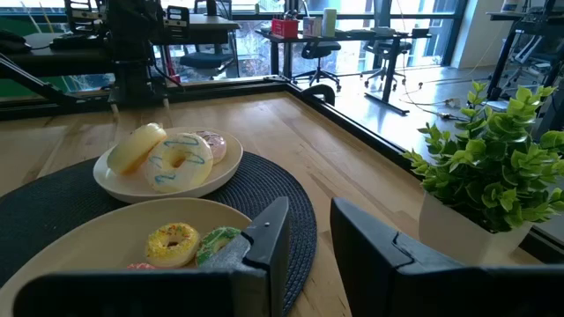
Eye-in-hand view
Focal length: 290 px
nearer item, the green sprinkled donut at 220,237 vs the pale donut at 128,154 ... green sprinkled donut
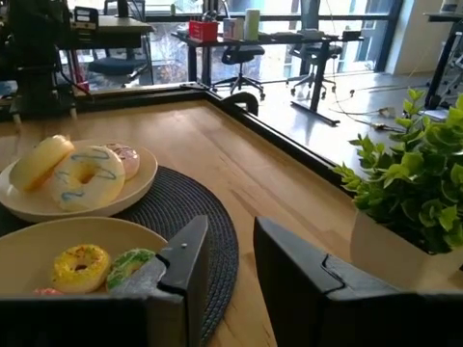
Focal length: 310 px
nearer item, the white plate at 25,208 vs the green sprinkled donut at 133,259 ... green sprinkled donut
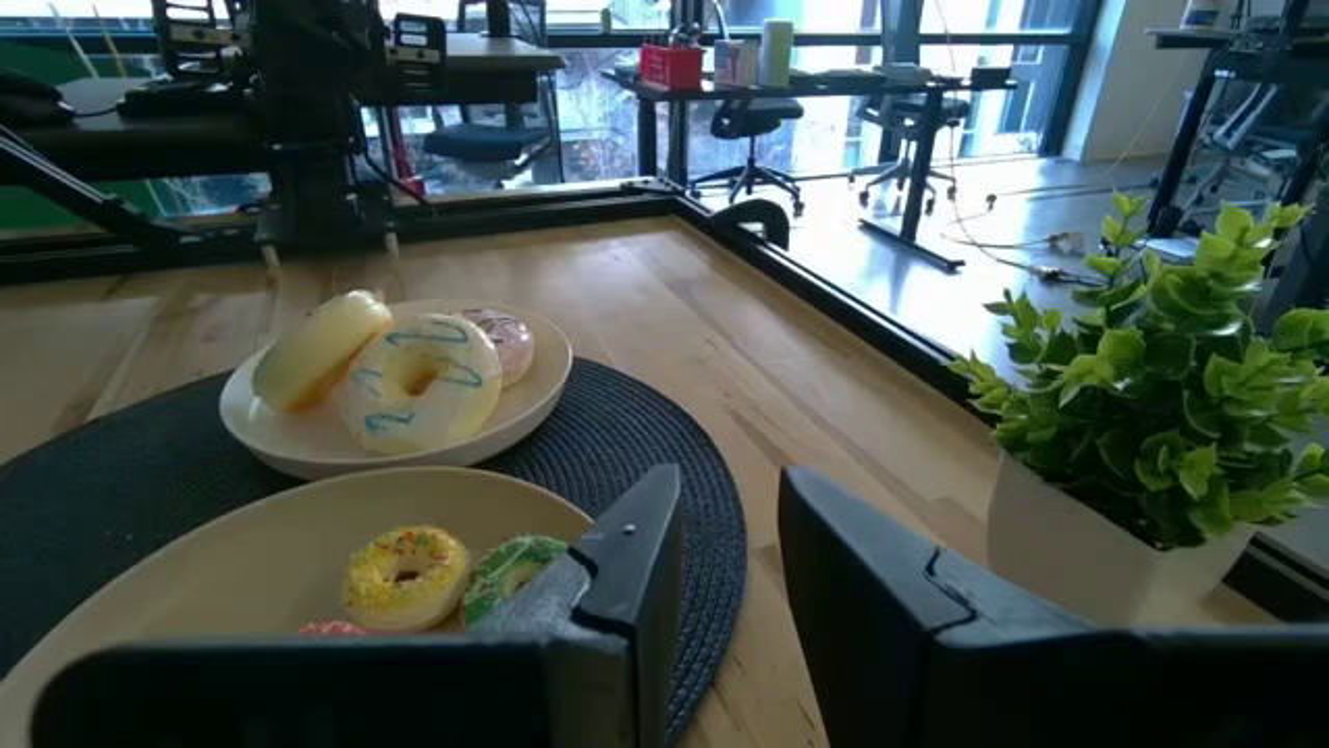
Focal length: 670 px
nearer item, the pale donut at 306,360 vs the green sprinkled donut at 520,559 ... green sprinkled donut
